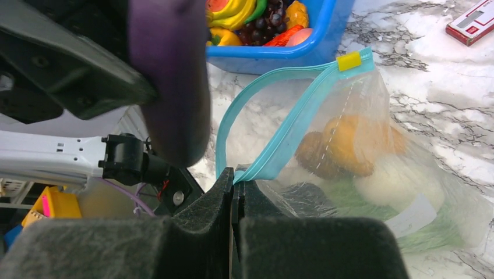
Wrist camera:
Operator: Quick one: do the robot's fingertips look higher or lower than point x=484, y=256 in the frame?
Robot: Higher
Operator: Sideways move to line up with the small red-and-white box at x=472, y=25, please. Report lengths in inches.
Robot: 11.7 inches right
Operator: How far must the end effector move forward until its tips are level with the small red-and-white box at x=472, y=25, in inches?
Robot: Roughly 9.2 inches
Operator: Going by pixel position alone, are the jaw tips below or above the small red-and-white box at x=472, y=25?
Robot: Below
